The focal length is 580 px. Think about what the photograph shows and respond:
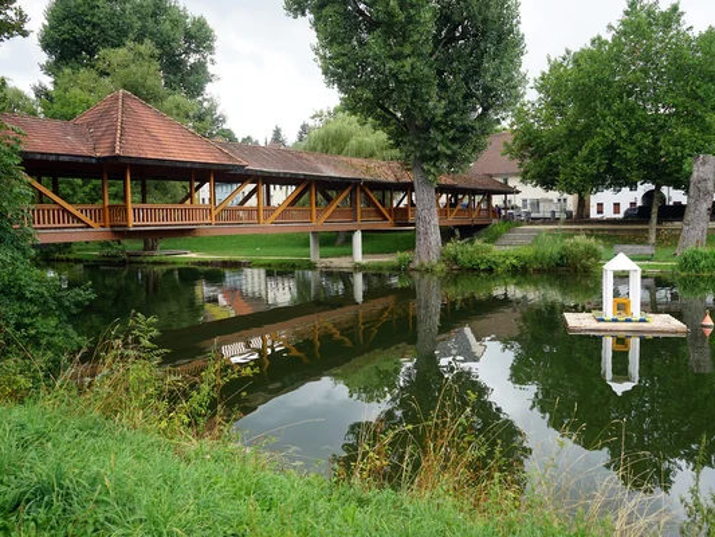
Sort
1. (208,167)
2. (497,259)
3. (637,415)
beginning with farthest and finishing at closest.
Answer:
(497,259), (208,167), (637,415)

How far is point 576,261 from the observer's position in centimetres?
2279

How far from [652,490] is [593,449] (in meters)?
0.93

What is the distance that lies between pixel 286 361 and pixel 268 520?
279 inches

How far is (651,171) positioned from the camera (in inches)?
1047

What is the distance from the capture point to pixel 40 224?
522 inches

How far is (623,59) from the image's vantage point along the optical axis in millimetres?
25728

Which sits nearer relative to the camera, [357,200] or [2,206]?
[2,206]

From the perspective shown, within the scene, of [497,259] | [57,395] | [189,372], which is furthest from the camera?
[497,259]

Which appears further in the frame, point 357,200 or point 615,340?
point 357,200

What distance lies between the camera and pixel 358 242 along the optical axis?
85.8ft

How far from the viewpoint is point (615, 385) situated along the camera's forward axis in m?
8.45

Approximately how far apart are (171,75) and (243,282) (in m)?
24.3

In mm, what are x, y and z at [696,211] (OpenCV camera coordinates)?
(13776, -2314, 23324)

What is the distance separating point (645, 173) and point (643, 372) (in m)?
20.2

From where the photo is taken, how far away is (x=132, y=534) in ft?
10.1

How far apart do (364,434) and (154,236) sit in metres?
11.2

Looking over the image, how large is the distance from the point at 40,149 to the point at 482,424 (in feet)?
36.6

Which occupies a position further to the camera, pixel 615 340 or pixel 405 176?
pixel 405 176

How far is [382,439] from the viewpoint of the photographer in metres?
6.14

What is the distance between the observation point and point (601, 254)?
22.5 metres

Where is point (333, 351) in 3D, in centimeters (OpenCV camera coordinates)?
(-47, 161, 1130)

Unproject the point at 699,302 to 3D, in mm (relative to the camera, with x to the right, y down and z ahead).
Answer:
(9210, 920, 15471)
